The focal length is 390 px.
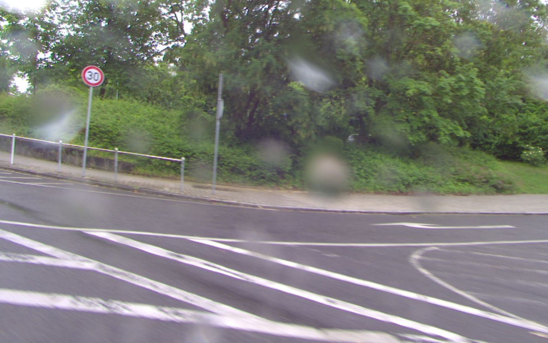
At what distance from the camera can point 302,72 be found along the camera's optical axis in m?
15.7

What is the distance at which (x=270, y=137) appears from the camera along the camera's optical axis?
17.1 meters

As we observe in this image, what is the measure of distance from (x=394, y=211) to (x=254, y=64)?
257 inches

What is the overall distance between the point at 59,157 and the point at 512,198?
68.5ft

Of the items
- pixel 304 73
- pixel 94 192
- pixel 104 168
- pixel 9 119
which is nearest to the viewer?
pixel 94 192

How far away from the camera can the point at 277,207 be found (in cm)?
1098

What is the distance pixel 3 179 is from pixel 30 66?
39.1ft

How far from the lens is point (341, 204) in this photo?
1289cm

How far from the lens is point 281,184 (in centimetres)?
1616

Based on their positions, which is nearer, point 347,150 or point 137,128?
point 137,128

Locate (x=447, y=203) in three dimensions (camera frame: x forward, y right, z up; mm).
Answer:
(15913, 7184, -1259)

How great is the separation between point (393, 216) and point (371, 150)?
891 centimetres

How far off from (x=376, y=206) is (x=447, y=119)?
14.3 m

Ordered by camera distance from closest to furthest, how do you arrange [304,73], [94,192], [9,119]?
[94,192]
[304,73]
[9,119]

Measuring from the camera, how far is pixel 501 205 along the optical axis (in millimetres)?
16596

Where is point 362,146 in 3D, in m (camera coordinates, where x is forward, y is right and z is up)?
(22.99, 5.29, 1.41)

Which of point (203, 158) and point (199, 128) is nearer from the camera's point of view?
point (203, 158)

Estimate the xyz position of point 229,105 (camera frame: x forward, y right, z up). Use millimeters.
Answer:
(15411, -1722, 2519)

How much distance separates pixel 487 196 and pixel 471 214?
24.0 ft

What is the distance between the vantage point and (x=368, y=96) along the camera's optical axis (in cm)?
2001

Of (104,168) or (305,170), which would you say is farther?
(305,170)

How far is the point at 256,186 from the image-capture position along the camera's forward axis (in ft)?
51.2

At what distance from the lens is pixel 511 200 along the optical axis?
18.6m
